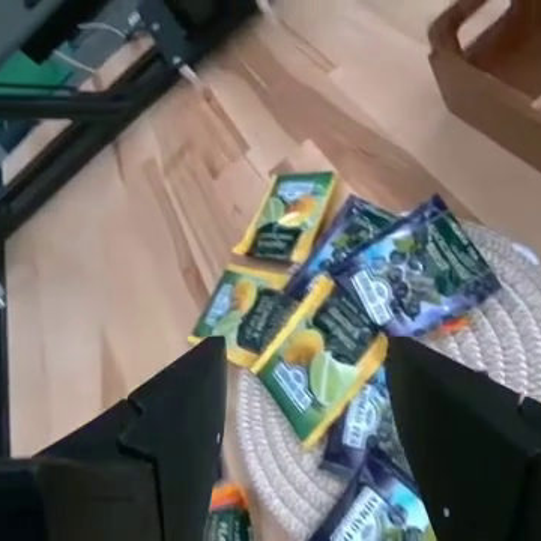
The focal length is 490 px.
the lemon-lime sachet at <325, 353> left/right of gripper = right
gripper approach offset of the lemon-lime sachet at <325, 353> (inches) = 5.8
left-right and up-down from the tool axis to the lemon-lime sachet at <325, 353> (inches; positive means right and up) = [0.9, -3.4]
